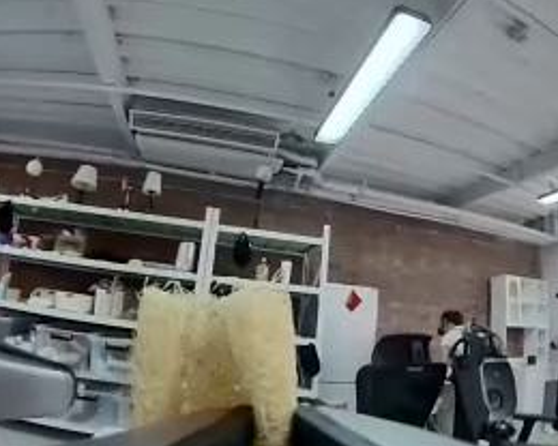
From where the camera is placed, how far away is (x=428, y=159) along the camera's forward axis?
123.81 inches

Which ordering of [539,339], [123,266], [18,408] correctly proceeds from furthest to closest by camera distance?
[539,339]
[123,266]
[18,408]

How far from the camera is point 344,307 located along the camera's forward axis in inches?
103.13

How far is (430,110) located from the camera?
7.923ft

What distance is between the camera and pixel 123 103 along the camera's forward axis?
8.203 ft

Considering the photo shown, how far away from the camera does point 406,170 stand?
341.0cm

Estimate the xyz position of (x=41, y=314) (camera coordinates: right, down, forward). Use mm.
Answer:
(-1808, 667, 2072)

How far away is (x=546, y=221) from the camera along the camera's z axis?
399.6 centimetres

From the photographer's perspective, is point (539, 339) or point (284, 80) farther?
point (539, 339)

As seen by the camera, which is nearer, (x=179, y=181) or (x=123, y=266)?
(x=123, y=266)

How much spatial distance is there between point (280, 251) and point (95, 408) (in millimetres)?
2129

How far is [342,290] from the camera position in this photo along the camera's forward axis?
2.654 meters

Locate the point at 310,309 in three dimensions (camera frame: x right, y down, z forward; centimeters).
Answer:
(27.8, 76.9, 278.7)

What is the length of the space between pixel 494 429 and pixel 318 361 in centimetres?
139.7

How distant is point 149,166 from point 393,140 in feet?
7.744

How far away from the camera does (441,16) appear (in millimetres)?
1410

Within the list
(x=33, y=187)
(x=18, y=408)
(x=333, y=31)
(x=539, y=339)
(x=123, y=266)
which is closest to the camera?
(x=18, y=408)

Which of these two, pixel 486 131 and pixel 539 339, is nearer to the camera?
pixel 486 131

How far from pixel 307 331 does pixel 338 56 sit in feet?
7.226

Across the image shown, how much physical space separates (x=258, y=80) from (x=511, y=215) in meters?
4.044

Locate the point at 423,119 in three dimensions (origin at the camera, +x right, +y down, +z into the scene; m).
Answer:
(1.201, -0.880, 2.535)

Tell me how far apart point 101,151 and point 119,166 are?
0.745 ft

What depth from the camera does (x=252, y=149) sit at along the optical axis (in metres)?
2.738
